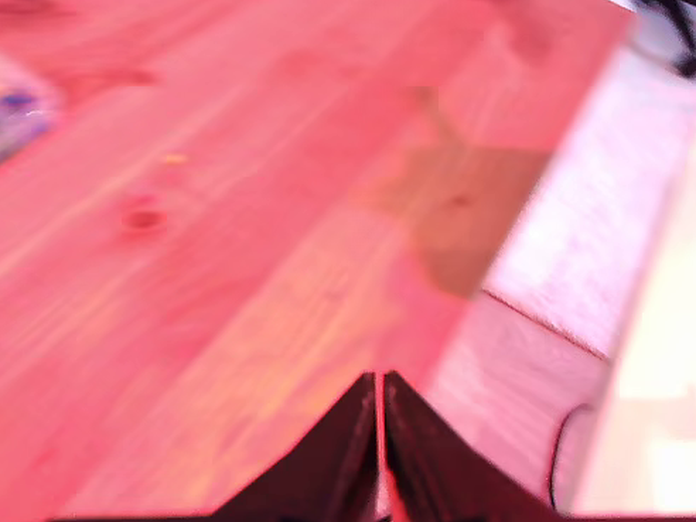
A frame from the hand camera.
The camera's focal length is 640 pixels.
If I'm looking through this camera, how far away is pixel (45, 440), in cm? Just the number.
23.2
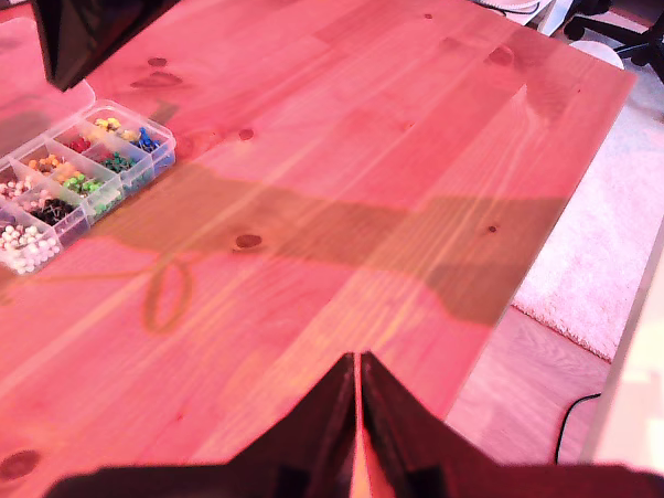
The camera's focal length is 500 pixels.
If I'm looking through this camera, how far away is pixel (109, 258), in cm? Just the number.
28.7
